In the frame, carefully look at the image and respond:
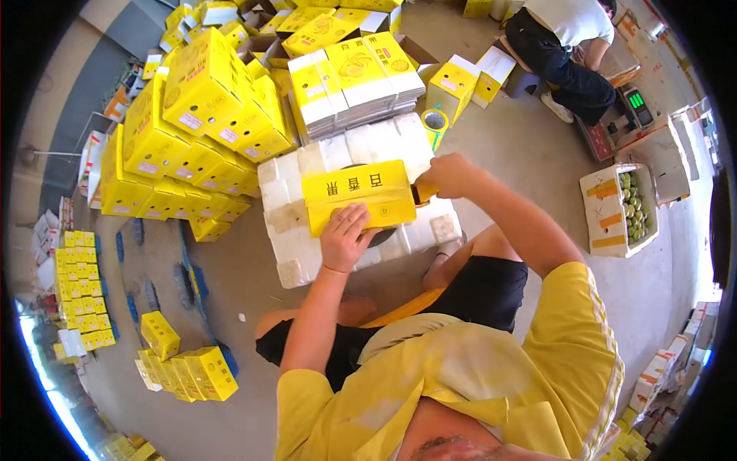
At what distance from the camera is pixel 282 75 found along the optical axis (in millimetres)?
874

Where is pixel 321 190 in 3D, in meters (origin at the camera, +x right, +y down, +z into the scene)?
(-0.108, -0.085, 0.528)

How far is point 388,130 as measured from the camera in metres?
0.696

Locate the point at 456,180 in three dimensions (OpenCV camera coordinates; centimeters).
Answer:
(16.3, -8.8, 40.7)

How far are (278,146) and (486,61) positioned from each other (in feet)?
3.005

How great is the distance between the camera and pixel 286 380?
0.320 m

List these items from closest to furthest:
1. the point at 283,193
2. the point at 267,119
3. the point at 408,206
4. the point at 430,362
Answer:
the point at 430,362 → the point at 408,206 → the point at 267,119 → the point at 283,193

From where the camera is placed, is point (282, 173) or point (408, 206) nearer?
point (408, 206)

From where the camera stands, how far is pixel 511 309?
1.494ft

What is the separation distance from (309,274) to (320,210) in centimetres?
26.2

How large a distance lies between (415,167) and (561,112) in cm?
99.4

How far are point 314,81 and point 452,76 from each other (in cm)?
51.7

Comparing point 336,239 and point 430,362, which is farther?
point 336,239

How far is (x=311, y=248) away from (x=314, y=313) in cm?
29.7

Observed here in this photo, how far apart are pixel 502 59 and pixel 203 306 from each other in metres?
1.941

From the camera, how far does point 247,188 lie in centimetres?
84.5

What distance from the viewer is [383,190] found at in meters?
0.515

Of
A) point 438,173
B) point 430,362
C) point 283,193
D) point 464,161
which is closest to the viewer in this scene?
point 430,362

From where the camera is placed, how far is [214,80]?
320 mm

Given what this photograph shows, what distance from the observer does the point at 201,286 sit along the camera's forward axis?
101.6 cm

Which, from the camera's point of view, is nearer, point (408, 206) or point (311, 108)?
point (408, 206)

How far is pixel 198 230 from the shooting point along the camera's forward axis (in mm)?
864

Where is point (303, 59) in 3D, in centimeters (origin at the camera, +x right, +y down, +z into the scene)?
(-21.6, -55.9, 61.3)
